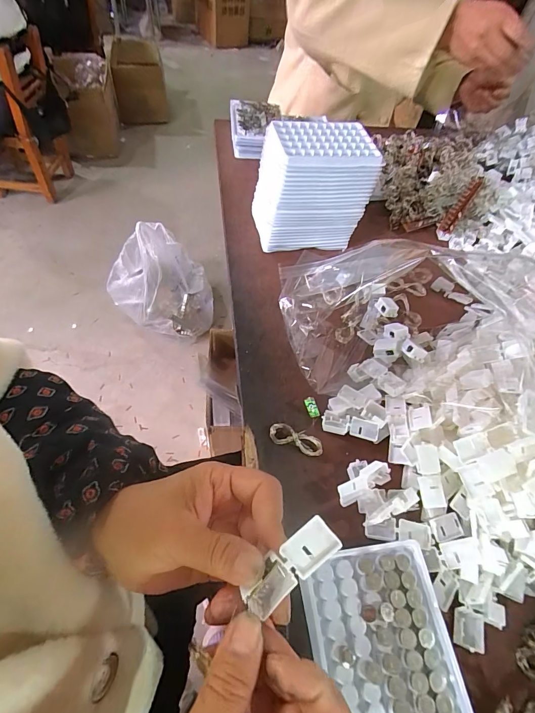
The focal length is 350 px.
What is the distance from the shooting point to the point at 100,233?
4.846 ft

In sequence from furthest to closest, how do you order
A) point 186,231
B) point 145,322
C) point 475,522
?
point 186,231
point 145,322
point 475,522

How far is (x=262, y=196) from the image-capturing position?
49.2cm

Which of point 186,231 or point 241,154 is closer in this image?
point 241,154

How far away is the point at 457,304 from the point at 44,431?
49.9cm

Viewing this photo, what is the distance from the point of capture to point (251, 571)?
0.574 feet

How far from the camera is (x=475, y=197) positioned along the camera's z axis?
0.584m

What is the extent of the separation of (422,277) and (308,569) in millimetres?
407

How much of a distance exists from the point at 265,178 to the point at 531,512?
0.463 m

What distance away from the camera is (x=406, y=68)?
0.606 m

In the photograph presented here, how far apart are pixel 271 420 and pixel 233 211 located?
362 mm

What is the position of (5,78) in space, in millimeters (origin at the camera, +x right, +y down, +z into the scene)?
(-902, -957, 1217)

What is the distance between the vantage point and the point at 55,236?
149.1cm

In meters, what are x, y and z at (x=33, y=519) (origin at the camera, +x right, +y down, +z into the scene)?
(-0.134, 0.093, 0.203)

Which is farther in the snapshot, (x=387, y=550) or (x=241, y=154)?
(x=241, y=154)

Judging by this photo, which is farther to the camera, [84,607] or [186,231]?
[186,231]

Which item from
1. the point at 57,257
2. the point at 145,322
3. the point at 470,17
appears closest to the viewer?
the point at 470,17

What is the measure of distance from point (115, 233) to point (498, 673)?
1625 mm

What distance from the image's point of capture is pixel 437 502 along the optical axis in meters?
0.313

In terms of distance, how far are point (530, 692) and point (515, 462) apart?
0.170 meters

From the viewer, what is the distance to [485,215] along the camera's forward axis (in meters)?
0.586

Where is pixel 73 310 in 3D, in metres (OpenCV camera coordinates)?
(-0.735, -0.175, 1.341)

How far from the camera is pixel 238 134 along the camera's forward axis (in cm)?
61.5
